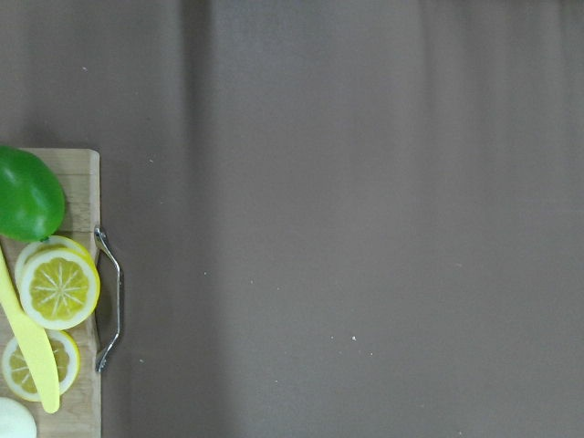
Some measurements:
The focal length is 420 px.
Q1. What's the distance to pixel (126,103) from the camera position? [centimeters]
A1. 34.6 cm

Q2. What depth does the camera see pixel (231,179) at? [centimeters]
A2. 35.0 cm

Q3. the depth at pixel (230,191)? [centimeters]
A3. 35.0 cm

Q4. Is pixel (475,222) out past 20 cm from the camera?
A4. yes

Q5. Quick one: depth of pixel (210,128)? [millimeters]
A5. 349 mm

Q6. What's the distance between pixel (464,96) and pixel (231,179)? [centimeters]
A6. 21.0 cm

